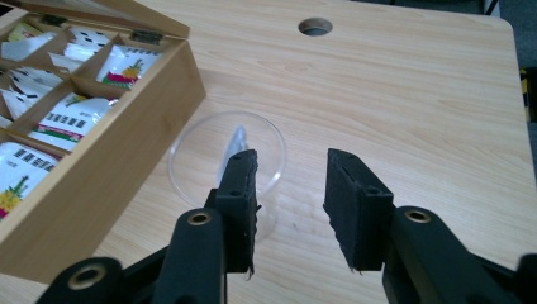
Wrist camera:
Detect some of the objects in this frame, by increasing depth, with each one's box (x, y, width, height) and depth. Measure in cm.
wooden compartment box: [0, 0, 205, 282], 19.4 cm
tea bag packet: [0, 142, 58, 78], 20.2 cm
tea bag packet: [28, 92, 85, 59], 22.7 cm
tea bag packet: [0, 67, 62, 52], 24.9 cm
tea bag packet: [96, 46, 65, 43], 26.6 cm
tea bag packet: [49, 28, 60, 44], 30.6 cm
tea bag packet: [1, 23, 55, 38], 31.3 cm

